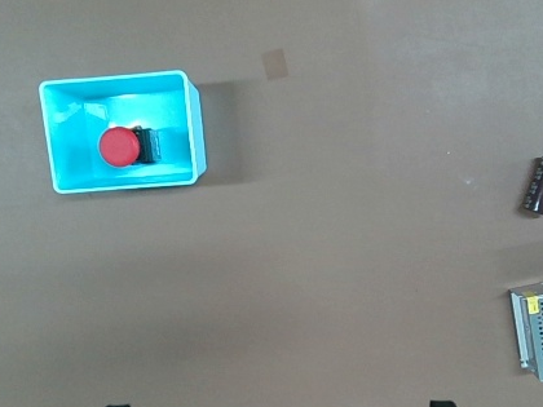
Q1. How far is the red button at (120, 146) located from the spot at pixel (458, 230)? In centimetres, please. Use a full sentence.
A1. The vector from the red button at (120, 146) to the spot at pixel (458, 230) has a length of 36.5 cm.

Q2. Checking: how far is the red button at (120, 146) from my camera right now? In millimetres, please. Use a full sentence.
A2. The range from the camera to the red button at (120, 146) is 494 mm.

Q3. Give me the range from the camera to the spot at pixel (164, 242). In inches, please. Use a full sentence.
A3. Looking through the camera, the spot at pixel (164, 242) is about 22.9 in away.

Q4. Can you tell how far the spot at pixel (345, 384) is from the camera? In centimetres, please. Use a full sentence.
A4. The camera is separated from the spot at pixel (345, 384) by 57.6 cm.

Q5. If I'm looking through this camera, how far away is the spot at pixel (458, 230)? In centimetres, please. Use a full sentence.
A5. The camera sees the spot at pixel (458, 230) at a depth of 54.4 cm.

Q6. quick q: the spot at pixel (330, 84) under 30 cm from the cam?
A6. no

